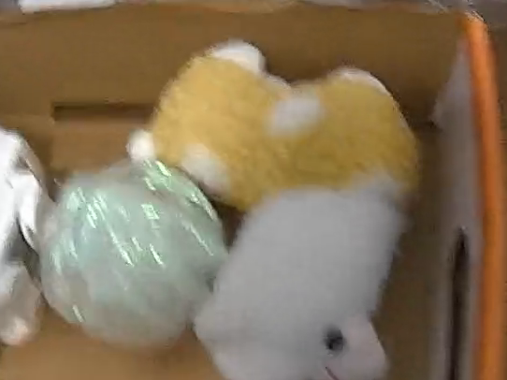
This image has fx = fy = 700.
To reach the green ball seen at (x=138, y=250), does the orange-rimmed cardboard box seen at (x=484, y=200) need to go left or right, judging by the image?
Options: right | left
left
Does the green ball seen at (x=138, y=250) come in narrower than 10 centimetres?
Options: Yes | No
Yes
